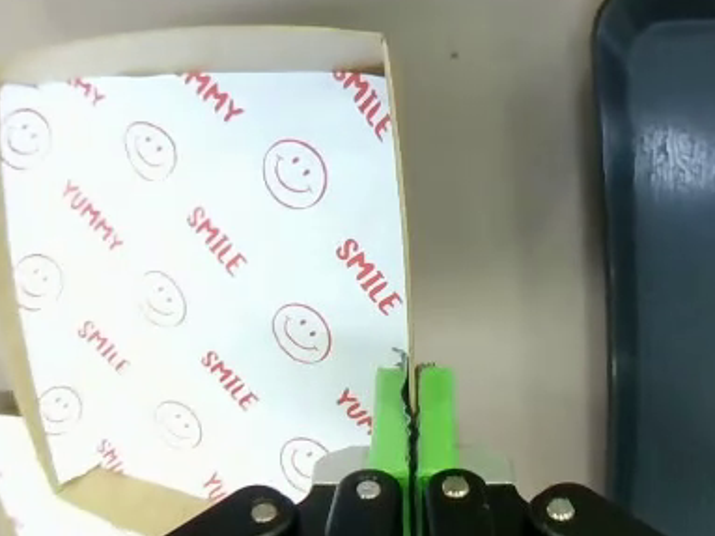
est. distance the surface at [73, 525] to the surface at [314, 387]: 332 millimetres
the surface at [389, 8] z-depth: 298 millimetres
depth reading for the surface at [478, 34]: 293 millimetres
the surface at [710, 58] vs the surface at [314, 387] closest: the surface at [314, 387]
